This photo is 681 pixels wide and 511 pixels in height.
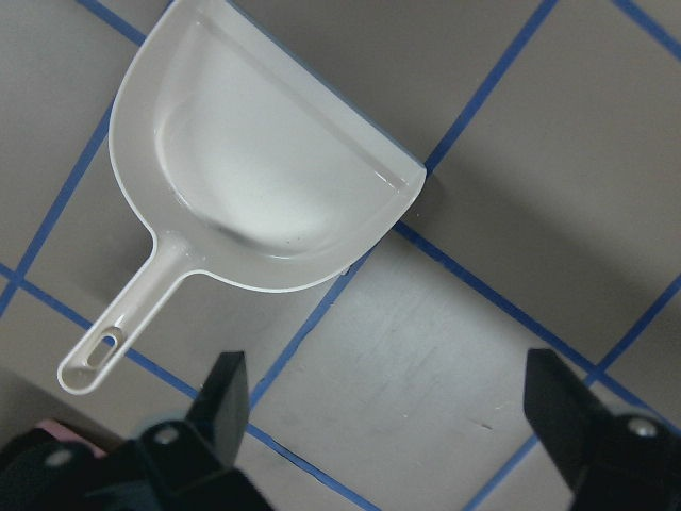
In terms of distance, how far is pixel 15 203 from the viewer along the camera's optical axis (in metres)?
0.43

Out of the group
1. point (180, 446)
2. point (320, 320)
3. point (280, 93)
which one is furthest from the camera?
point (320, 320)

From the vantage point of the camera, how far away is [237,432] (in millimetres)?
127

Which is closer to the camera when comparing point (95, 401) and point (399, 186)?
point (399, 186)

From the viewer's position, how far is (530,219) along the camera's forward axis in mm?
418

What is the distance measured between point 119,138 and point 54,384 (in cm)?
23.5

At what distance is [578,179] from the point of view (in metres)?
0.41

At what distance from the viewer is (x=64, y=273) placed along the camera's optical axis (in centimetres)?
43.6

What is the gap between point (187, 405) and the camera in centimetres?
44.9

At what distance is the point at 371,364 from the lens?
43.9 cm

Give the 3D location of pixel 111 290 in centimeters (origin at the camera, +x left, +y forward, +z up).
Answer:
(20.8, 43.7, -3.2)

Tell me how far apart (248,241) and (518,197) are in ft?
0.77

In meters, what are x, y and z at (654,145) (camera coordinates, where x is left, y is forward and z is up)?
(-0.257, 0.407, 0.091)

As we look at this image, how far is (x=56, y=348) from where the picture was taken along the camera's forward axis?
17.55 inches

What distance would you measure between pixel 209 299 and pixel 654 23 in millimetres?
436

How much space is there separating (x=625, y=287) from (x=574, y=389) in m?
0.36

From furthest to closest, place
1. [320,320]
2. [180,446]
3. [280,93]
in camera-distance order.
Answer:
[320,320] > [280,93] > [180,446]

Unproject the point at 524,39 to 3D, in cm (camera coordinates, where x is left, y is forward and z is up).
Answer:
(-14.5, 39.8, 17.4)

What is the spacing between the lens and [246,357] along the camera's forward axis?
0.44 meters

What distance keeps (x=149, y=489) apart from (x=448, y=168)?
367 mm

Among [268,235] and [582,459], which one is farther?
[268,235]

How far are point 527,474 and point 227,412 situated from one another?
418 millimetres

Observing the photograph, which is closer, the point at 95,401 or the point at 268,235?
the point at 268,235
